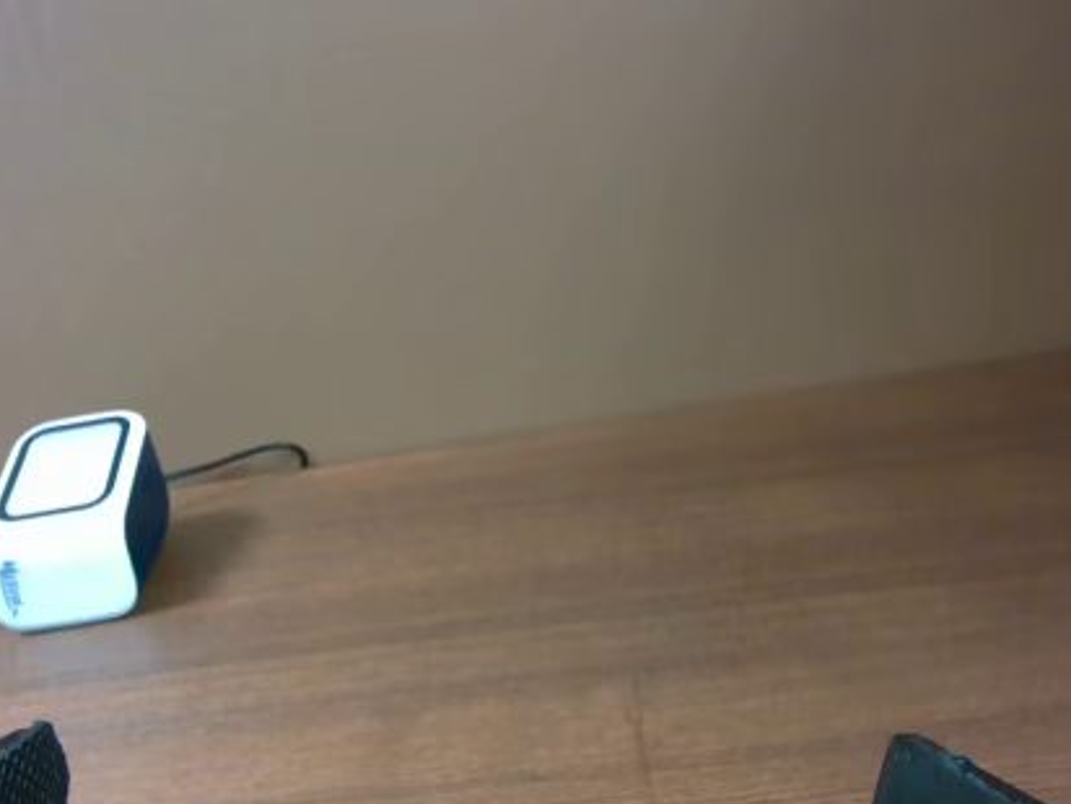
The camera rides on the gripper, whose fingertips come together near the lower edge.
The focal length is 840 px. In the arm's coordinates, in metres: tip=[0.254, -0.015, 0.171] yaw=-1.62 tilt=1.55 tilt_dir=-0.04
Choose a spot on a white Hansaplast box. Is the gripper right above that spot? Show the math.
White Hansaplast box: pixel (71, 532)
Where the gripper would land: below the picture
Gap right in the picture ≈ -0.248 m
Gap up in the picture ≈ 0.330 m
Picture right, in the arm's axes = (cos(yaw), sin(yaw)) = (cos(-1.62), sin(-1.62)) = (-0.049, -0.999)
Picture up, in the arm's axes = (-sin(yaw), cos(yaw)) = (0.999, -0.049)
Move = gap right × picture right + gap up × picture up = -0.248 × (-0.049, -0.999) + 0.330 × (0.999, -0.049) = (0.342, 0.232) m
New position = tip + move = (0.254, -0.015) + (0.342, 0.232) = (0.596, 0.217) m
Distance to move = √(0.342² + 0.232²) = 0.413 m
Lined up (within 0.02 m)? 0.413 ≥ 0.02, so no
